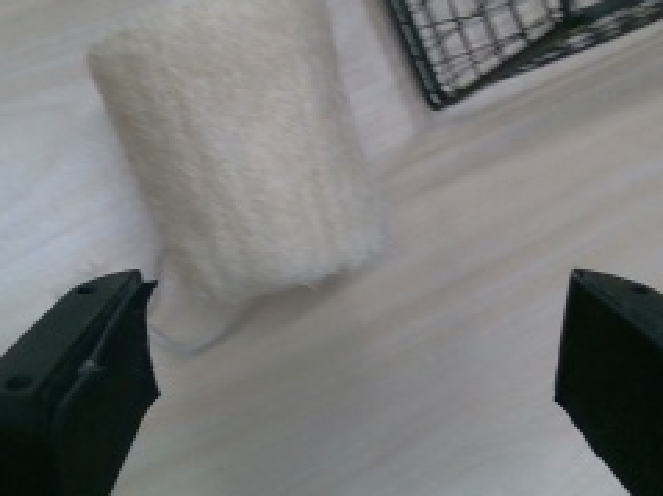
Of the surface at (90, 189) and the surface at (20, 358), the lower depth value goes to the surface at (20, 358).
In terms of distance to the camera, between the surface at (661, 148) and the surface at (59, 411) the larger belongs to the surface at (661, 148).
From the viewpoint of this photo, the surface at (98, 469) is 7.6 cm away.
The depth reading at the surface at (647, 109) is 24.3 cm.
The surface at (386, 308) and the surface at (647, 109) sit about 13.2 cm from each other.
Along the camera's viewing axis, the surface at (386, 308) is 21.2 cm out.
